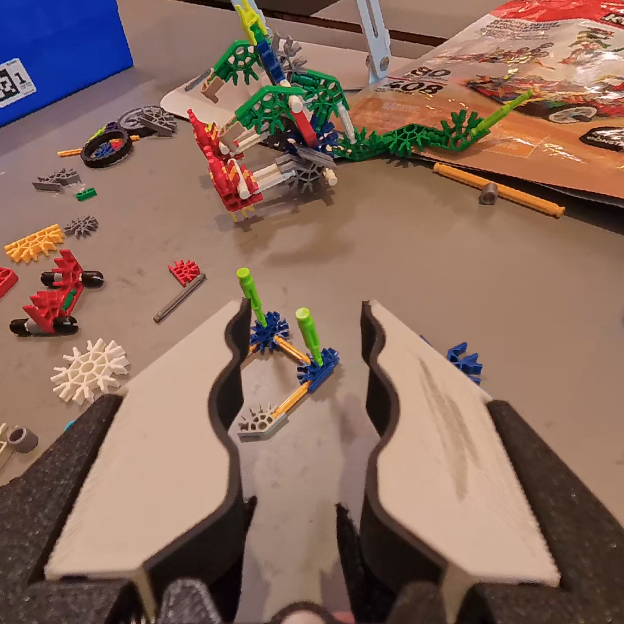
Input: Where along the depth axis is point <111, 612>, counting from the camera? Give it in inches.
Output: Its depth is about 2.1 in.
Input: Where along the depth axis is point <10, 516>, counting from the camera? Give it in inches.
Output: Its depth is about 2.6 in.
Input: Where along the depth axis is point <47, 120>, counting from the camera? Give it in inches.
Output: Its depth is about 18.1 in.
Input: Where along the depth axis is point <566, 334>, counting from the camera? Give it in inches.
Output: Its depth is about 8.3 in.
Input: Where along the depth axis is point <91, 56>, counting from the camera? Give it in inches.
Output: Its depth is about 19.3 in.
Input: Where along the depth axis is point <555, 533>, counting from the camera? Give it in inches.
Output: Its depth is about 2.6 in.
